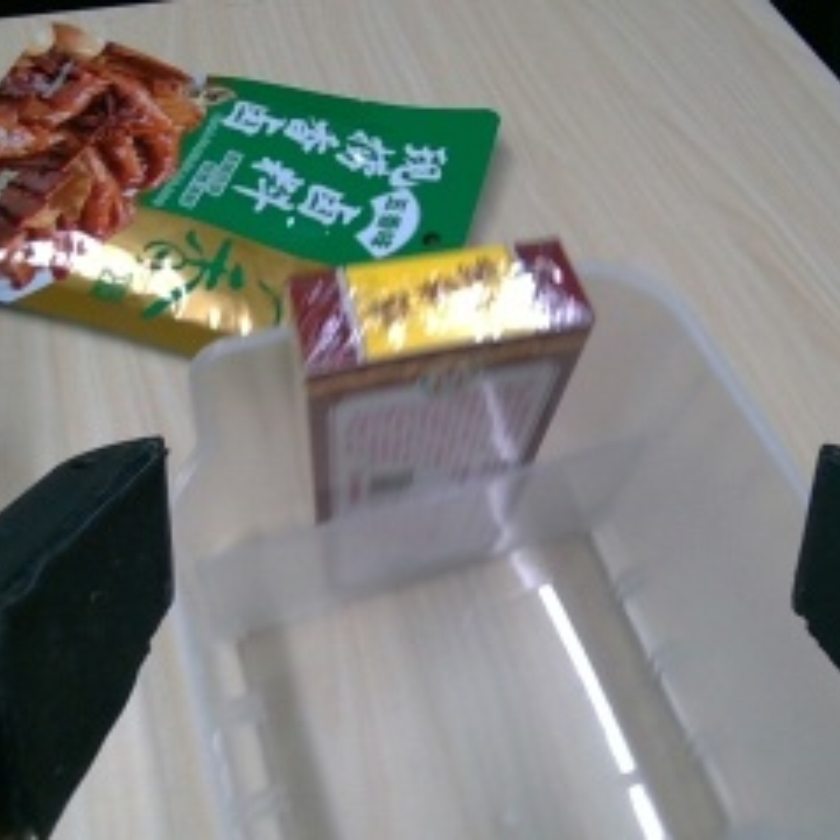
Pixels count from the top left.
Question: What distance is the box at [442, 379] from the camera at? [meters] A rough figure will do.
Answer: 0.16 meters

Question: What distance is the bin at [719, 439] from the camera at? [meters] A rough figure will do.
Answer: 0.20 meters

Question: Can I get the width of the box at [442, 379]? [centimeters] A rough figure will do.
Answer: 6 centimeters

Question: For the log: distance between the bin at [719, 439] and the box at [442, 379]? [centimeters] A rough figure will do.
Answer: 8 centimeters

